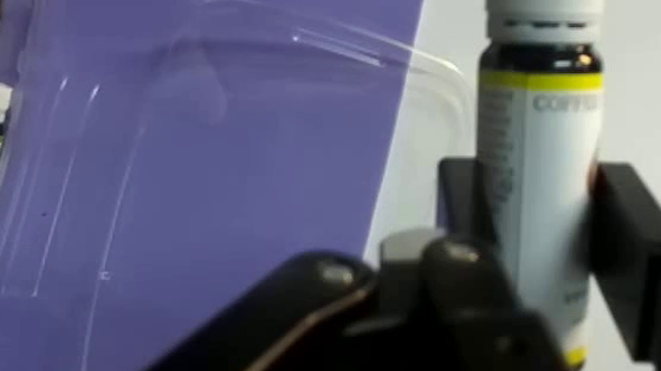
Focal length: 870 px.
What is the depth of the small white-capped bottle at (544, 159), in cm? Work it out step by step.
True size ≈ 2.2 cm
Endpoints: (475, 157), (596, 161)
Size in pixels = sqrt((596 - 475)^2 + (161 - 157)^2) = 121 px
Distance = focal length * true size / size in pixels = 870 * 2.2 / 121 = 15.8 cm
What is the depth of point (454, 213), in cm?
14.8
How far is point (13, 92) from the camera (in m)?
0.347
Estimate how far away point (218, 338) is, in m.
0.106
